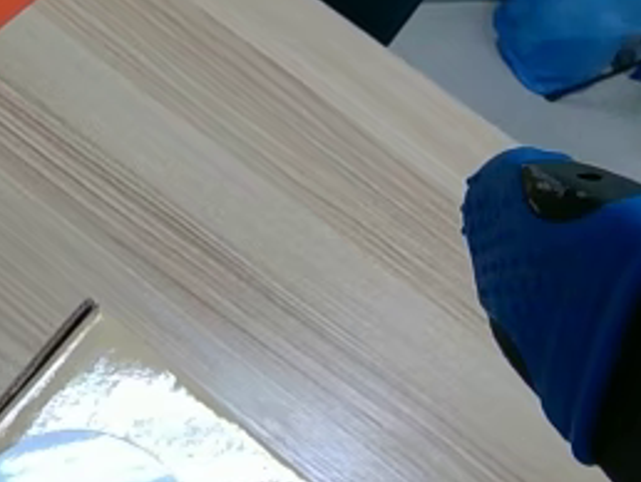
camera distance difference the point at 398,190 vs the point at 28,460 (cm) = 27.6
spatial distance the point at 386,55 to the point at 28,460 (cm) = 38.7
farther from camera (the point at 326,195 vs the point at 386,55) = point at 386,55
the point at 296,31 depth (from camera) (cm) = 54.9
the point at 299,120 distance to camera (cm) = 51.1
